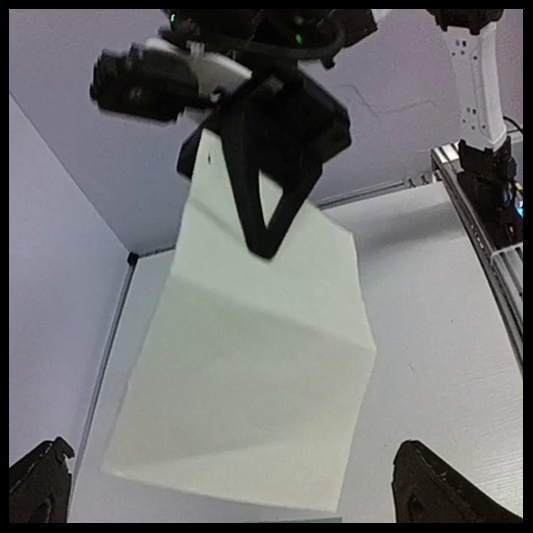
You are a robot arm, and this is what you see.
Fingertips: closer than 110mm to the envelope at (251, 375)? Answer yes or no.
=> Yes.
